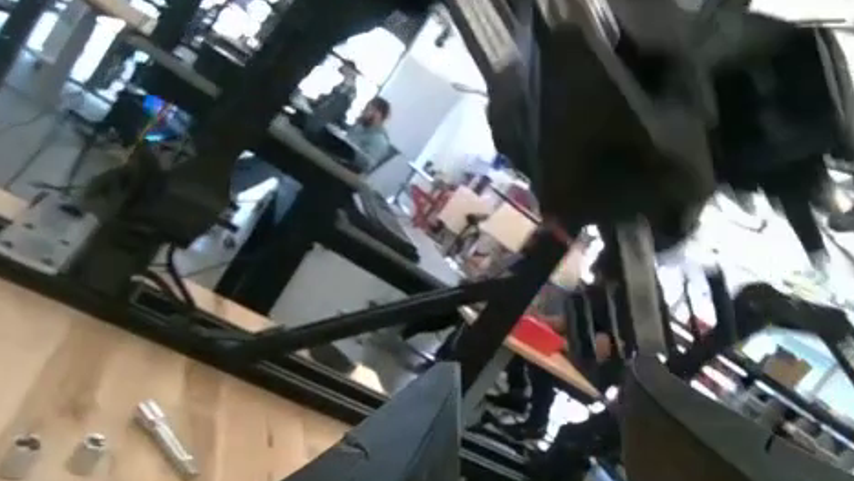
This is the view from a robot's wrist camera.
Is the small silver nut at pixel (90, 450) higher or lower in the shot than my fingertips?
In the shot, the small silver nut at pixel (90, 450) appears lower than the fingertips.
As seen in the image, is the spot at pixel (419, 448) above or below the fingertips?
In the image, the spot at pixel (419, 448) is below the fingertips.
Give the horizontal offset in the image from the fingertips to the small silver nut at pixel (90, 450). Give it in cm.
25.6 cm to the left.
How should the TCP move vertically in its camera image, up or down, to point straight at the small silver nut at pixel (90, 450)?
Down, in its own frame.
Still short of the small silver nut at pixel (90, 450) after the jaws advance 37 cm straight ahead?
No
